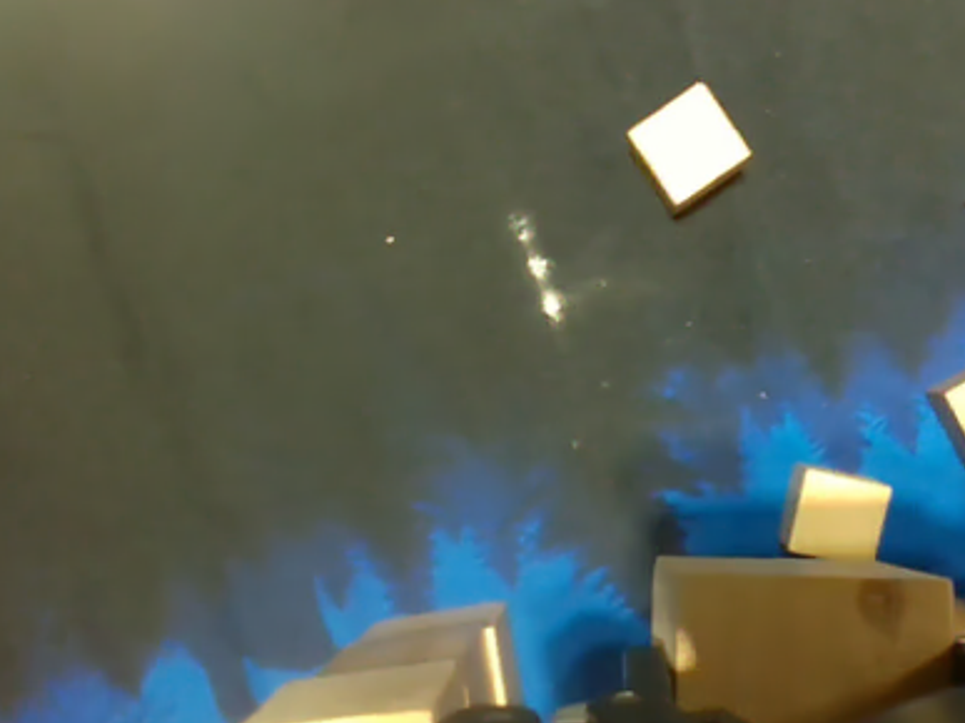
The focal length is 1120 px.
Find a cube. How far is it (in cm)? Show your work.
Position in the image: (691, 150)
Edges: (661, 107), (715, 185)
Apparent size = √((715 - 661)² + (185 - 107)²) = 95 px
Physical size ≈ 3.2 cm
Distance = focal length · physical size / apparent size = 1120 · 3.2 / 95 = 37.7 cm
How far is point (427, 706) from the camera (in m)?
0.273
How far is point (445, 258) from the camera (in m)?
0.413
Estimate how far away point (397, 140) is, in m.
0.412
